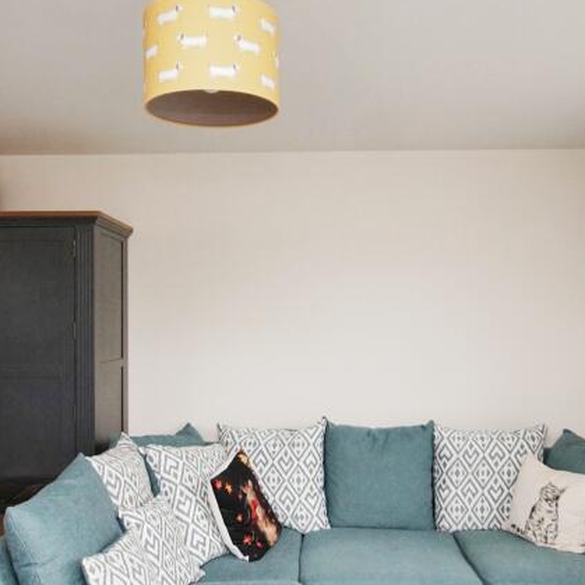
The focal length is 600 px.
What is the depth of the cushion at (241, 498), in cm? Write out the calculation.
Edge pixels: (222, 468), (265, 554)
Physical size ≈ 43.9 cm
Apparent size = √((265 − 222)² + (554 − 468)²) = 96 px
Depth = focal length × physical size ÷ apparent size = 600 × 43.9 ÷ 96 = 274.4 cm
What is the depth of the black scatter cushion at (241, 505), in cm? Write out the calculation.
Edge pixels: (222, 468), (265, 554)
Physical size ≈ 43.9 cm
Apparent size = √((265 − 222)² + (554 − 468)²) = 96 px
Depth = focal length × physical size ÷ apparent size = 600 × 43.9 ÷ 96 = 274.4 cm
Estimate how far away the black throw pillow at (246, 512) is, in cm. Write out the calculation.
Edge pixels: (222, 468), (265, 554)
Physical size ≈ 44.1 cm
Apparent size = √((265 − 222)² + (554 − 468)²) = 96 px
Depth = focal length × physical size ÷ apparent size = 600 × 44.1 ÷ 96 = 275.6 cm
